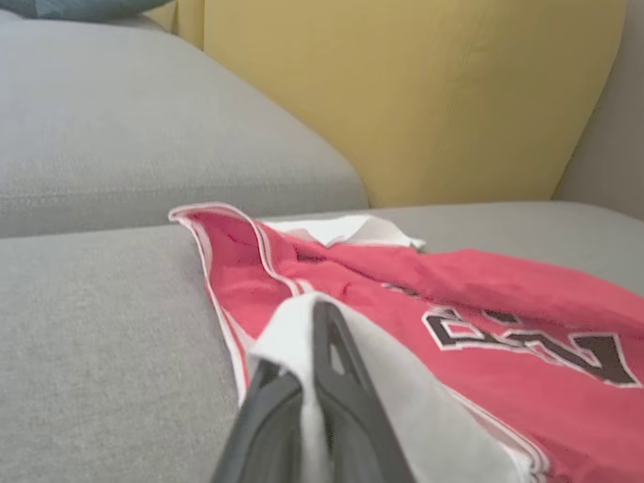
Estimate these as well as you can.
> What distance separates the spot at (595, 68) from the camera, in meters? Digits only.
0.656
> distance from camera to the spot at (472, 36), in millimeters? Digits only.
563
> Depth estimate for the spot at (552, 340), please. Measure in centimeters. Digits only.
28.3
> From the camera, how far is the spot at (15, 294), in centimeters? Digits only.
25.6
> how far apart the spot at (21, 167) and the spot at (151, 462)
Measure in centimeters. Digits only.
41.4
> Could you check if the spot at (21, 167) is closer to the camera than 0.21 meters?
no
